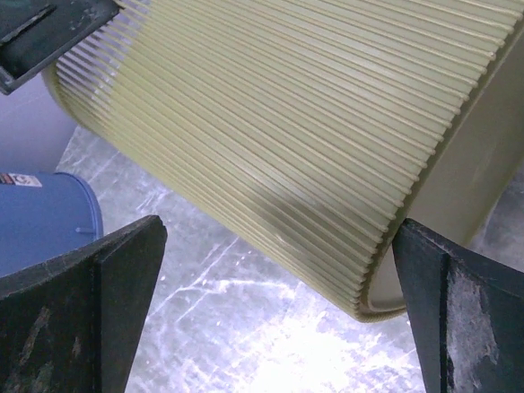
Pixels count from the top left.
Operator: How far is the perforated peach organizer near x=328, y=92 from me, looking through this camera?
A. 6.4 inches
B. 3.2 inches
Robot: A
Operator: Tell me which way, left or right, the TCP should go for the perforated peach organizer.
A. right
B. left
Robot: A
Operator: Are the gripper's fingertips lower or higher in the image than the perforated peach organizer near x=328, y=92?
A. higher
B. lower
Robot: B
